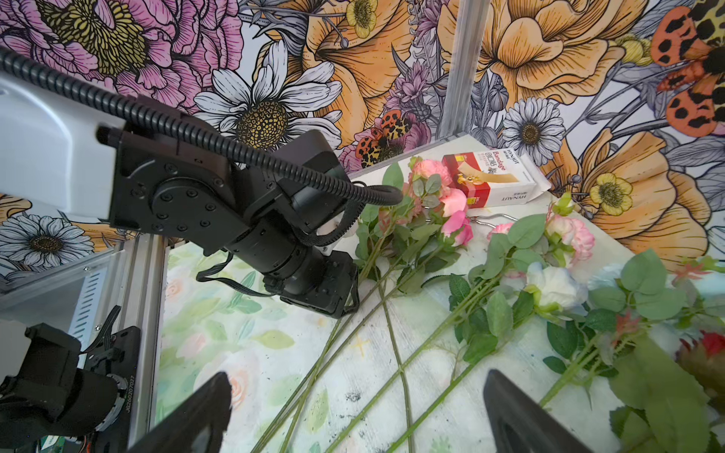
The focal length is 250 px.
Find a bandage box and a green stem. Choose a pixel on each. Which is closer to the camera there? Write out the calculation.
Bandage box: at (499, 178), depth ≈ 44.6 cm
Green stem: at (303, 400), depth ≈ 31.0 cm
Depths: 31.0 < 44.6
Closer: green stem
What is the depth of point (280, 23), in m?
0.385
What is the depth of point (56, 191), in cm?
12.8
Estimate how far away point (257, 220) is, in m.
0.198
